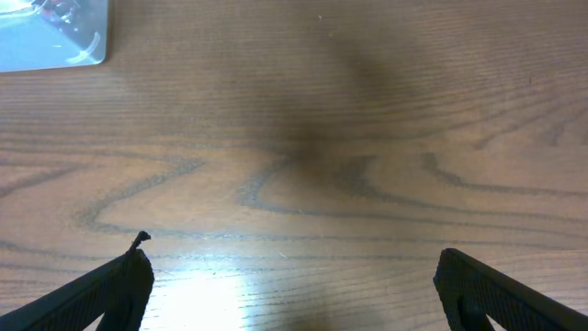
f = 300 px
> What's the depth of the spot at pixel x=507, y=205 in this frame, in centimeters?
It's roughly 26.8 centimeters from the lens.
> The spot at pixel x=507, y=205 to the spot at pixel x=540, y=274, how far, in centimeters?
Close to 6.4 centimeters.
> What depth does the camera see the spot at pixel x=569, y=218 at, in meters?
0.268 meters or so.
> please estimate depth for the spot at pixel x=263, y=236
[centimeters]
25.5 centimeters or so.
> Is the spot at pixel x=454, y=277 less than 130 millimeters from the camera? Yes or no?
yes
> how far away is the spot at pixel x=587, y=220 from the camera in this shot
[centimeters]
Close to 26.8 centimeters.
